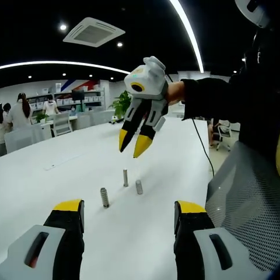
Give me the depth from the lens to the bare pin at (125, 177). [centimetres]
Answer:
~34.2 centimetres
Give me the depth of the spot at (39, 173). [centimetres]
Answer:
~37.7 centimetres
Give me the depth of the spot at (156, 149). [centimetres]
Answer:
~64.4 centimetres
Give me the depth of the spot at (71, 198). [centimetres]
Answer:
~27.9 centimetres
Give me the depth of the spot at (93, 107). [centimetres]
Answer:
~591.9 centimetres
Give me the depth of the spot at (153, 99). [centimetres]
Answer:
~25.3 centimetres
